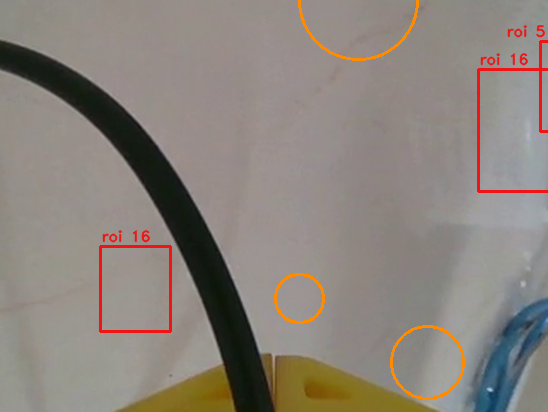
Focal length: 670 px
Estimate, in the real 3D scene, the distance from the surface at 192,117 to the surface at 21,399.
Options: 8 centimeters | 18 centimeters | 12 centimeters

8 centimeters

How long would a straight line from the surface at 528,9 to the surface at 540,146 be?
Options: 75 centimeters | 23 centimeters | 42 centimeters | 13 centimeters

13 centimeters

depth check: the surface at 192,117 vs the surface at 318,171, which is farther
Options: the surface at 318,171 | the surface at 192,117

the surface at 318,171

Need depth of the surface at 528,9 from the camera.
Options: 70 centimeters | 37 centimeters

37 centimeters

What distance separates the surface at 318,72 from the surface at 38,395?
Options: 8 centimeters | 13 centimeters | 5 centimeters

13 centimeters

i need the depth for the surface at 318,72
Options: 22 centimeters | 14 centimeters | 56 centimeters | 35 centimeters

22 centimeters

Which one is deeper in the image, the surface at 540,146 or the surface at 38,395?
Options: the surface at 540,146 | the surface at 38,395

the surface at 540,146

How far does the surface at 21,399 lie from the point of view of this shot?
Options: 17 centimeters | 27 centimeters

17 centimeters

